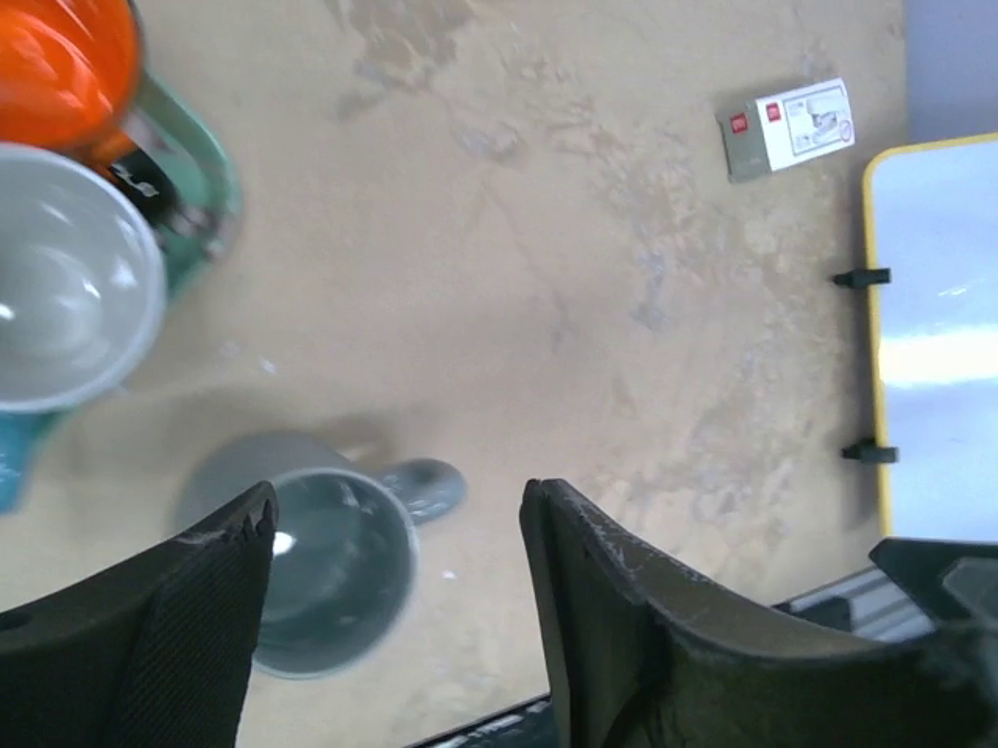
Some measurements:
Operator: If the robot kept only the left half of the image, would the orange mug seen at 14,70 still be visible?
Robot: yes
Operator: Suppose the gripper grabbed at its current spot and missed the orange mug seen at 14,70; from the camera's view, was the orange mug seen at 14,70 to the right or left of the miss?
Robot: left
